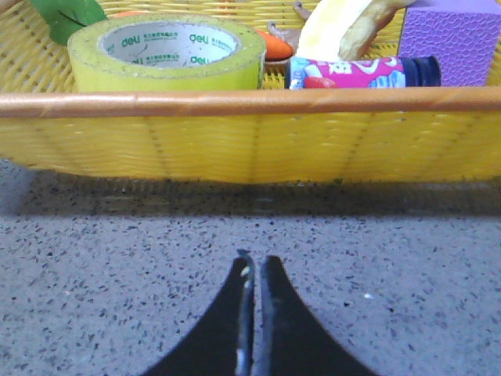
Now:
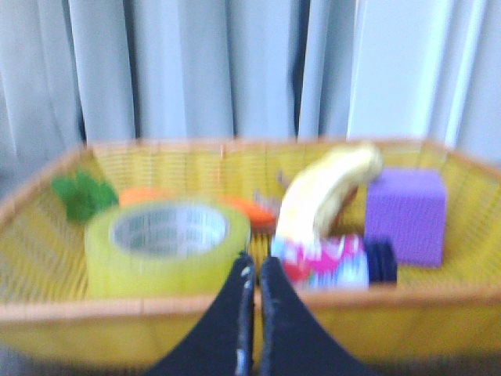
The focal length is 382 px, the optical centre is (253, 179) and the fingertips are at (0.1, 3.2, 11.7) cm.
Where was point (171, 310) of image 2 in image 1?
[171, 101]
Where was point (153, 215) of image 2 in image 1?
[149, 30]
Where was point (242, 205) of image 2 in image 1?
[255, 29]
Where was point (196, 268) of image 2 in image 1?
[203, 74]
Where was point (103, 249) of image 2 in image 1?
[90, 54]
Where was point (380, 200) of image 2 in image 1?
[424, 18]
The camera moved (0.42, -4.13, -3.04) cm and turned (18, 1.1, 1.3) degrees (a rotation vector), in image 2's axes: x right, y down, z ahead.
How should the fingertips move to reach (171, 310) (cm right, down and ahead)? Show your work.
Same point in image 1: (171, 101)
Lens distortion: small
Without the rotation = (171, 101) rotated by (-18, -1.1, -1.3) degrees = (164, 224)
Shift in y = 224 − 310 = -86 px
Pixels from centre = 224 − 179 = 45 px
Depth = (focal length × move down − pixels from centre × move ahead) / shift = (382 × (-4.13) − 45 × (-3.04)) / (-86) = (-1577.66 − (-136.8)) / (-86) = -1440.86 / (-86) = 16.8 cm
Right of the camera = (x − centre x) × depth / focal length = (171 − 253) × 16.8 / 382 = -3.6 cm
Down from the camera = (y − centre y) × depth / focal length = (310 − 179) × 16.8 / 382 = 5.8 cm
Offset = (right, down, depth) − fingertips = (-3.6, 5.8, 16.8) − (0.1, 3.2, 11.7) = (-3.7, 2.6, 5.1) cm
Would the fingertips close on that exact spot? no
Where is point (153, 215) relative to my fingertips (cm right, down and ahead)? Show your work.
Same point in image 1: (149, 30)
Lens distortion: small
Without the rotation = (149, 30) rotated by (-18, -1.1, -1.3) degrees = (146, 159)
Shift in y = 159 − 215 = -56 px
Pixels from centre = 159 − 179 = -20 px
Depth = (focal length × move down − pixels from centre × move ahead) / shift = (382 × (-4.13) − (-20) × (-3.04)) / (-56) = (-1577.66 − 60.8) / (-56) = -1638.46 / (-56) = 29.3 cm
Right of the camera = (x − centre x) × depth / focal length = (153 − 253) × 29.3 / 382 = -7.7 cm
Down from the camera = (y − centre y) × depth / focal length = (215 − 179) × 29.3 / 382 = 2.8 cm
Offset = (right, down, depth) − fingertips = (-7.7, 2.8, 29.3) − (0.1, 3.2, 11.7) = (-7.8, -0.4, 17.6) cm
Would the fingertips close on that exact spot? no
